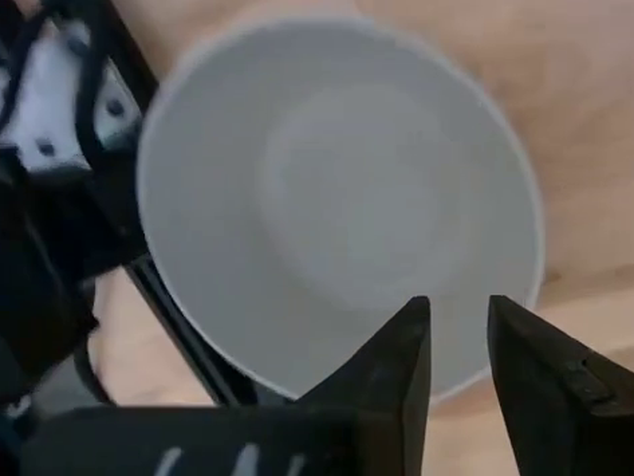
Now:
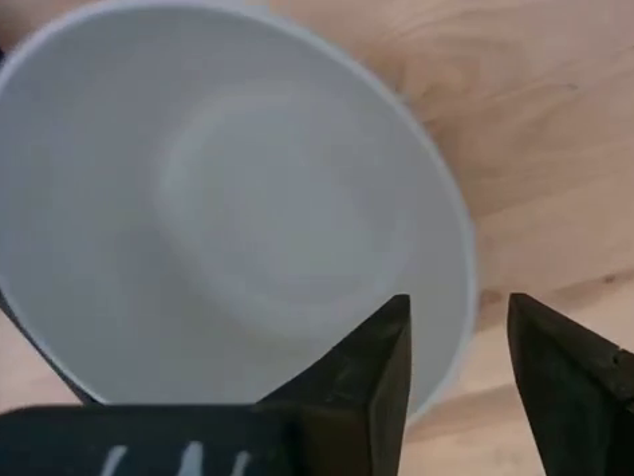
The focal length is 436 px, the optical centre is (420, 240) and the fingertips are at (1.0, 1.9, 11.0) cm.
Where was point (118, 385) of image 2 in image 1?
[228, 336]
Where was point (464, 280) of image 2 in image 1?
[531, 259]
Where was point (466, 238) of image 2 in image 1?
[536, 220]
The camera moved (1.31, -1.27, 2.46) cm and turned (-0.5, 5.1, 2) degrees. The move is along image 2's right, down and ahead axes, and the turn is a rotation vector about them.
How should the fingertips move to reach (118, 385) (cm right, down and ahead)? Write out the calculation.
Same point in image 1: (228, 336)
Lens distortion: small
With the camera's turn undone = (228, 336) rotated by (0.5, -5.1, -2) degrees = (184, 344)
Shift in x = 184 - 118 = 66 px
Pixels from centre = 184 - 420 = -236 px
Depth = (focal length · move right - pixels from centre · move ahead) / shift = (436 · 1.31 - (-236) · 2.46) / 66 = (571.16 - (-580.56)) / 66 = 1151.72 / 66 = 17.5 cm
Right of the camera ≈ -12.3 cm
Down from the camera ≈ 5.9 cm
From the fingertips = (right, down, depth) - fingertips = (-12.3, 5.9, 17.5) - (1.0, 1.9, 11.0) = (-13.3, 4.0, 6.5) cm
Between the fingers? no
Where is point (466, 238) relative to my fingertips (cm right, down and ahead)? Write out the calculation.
Same point in image 1: (536, 220)
Lens distortion: small
With the camera's turn undone = (536, 220) rotated by (0.5, -5.1, -2) degrees = (495, 213)
Shift in x = 495 - 466 = 29 px
Pixels from centre = 495 - 420 = 75 px
Depth = (focal length · move right - pixels from centre · move ahead) / shift = (436 · 1.31 - 75 · 2.46) / 29 = (571.16 - 184.5) / 29 = 386.66 / 29 = 13.3 cm
Right of the camera = (x - centre x) · depth / focal length = (466 - 420) · 13.3 / 436 = 1.4 cm
Down from the camera = (y - centre y) · depth / focal length = (238 - 240) · 13.3 / 436 = -0.1 cm
From the fingertips = (right, down, depth) - fingertips = (1.4, -0.1, 13.3) - (1.0, 1.9, 11.0) = (0.4, -2.0, 2.3) cm
Between the fingers? no
